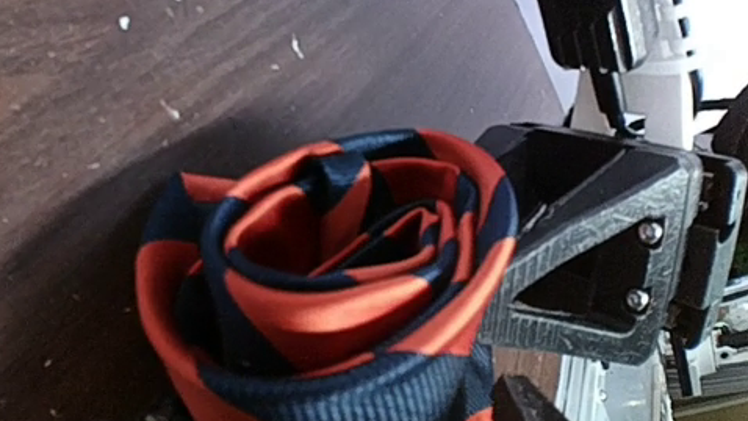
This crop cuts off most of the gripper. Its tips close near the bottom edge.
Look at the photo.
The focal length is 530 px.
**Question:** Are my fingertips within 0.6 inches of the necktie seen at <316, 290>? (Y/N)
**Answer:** N

